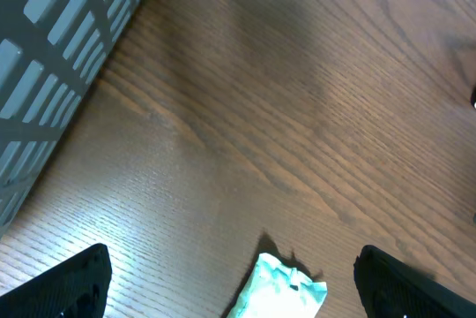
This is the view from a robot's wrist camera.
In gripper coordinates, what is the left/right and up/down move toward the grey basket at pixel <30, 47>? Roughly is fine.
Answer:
To line the gripper up with the grey basket at pixel <30, 47> in its own frame, it should move 7 centimetres to the left and 6 centimetres up.
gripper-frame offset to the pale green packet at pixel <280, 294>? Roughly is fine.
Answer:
Move 5 centimetres to the right, 16 centimetres down and 11 centimetres forward.
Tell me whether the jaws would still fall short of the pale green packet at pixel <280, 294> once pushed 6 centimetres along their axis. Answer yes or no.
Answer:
Yes
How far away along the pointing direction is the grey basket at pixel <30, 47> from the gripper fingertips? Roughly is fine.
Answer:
Around 4 centimetres to go.
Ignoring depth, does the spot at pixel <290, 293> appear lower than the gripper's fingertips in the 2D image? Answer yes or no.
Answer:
Yes.
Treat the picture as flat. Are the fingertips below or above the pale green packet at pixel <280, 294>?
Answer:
In the picture, the fingertips are above the pale green packet at pixel <280, 294>.
